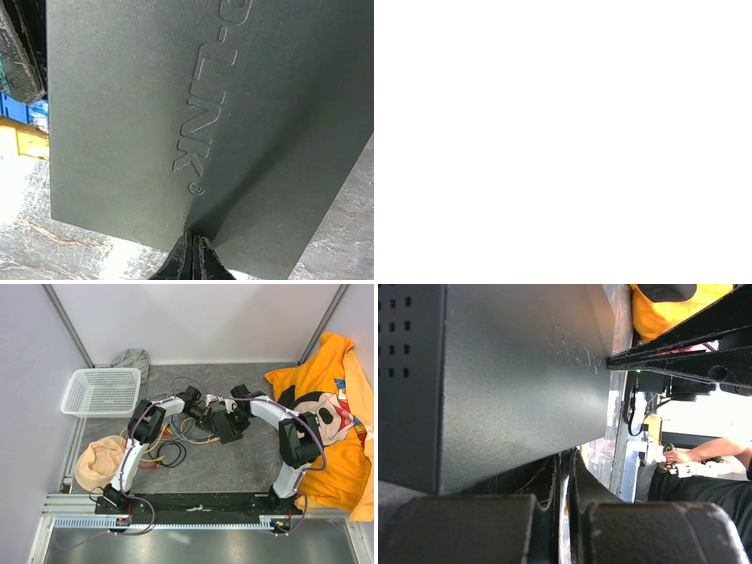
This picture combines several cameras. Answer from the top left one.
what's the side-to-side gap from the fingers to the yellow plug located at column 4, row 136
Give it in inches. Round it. Close to 3 inches to the left.
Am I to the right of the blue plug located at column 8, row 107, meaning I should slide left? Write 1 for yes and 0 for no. 1
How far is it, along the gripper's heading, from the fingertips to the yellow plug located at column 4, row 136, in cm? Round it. Roughly 3 centimeters ahead of the tips.
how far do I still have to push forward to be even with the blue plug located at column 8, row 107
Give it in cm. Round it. Looks like 3 centimeters.
